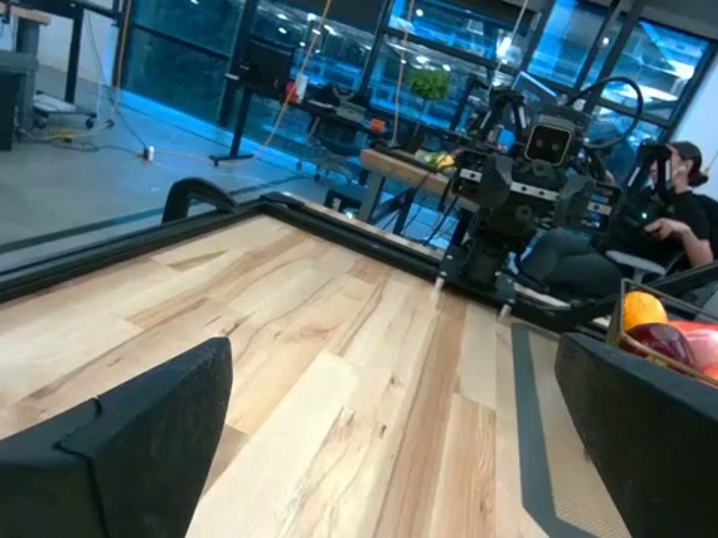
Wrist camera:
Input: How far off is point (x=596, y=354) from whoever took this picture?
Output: Around 3.7 in.
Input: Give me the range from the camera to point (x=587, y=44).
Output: Around 185.6 in.
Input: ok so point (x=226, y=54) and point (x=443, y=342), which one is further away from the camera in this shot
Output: Point (x=226, y=54).
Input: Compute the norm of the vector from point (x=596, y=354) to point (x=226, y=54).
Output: Around 215.9 in.
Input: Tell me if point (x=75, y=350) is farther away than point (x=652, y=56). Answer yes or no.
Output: No.
